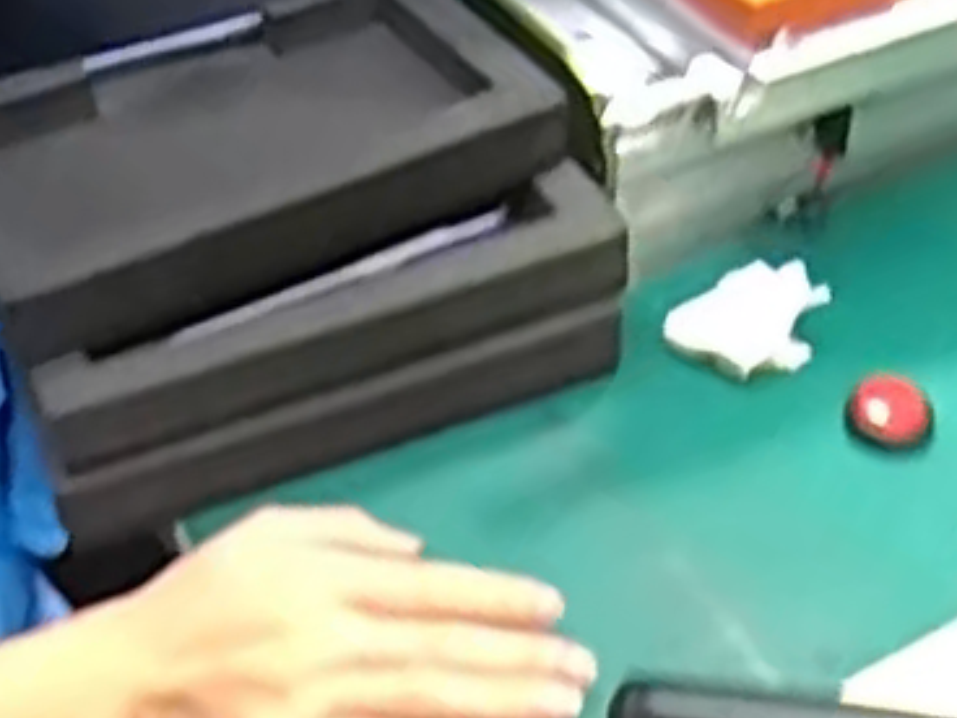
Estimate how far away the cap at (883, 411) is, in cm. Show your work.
Edge pixels: (844, 411), (933, 411)
Real span ≈ 3.3 cm
Span in pixels = 933 − 844 = 89 px
Focal length ≈ 1630 px
Distance = focal length × real span ÷ span in pixels = 1630 × 3.3 ÷ 89 = 60.4 cm
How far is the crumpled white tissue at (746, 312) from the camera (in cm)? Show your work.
Edge pixels: (675, 306), (825, 306)
Real span ≈ 5.9 cm
Span in pixels = 825 − 675 = 150 px
Distance = focal length × real span ÷ span in pixels = 1630 × 5.9 ÷ 150 = 64.1 cm
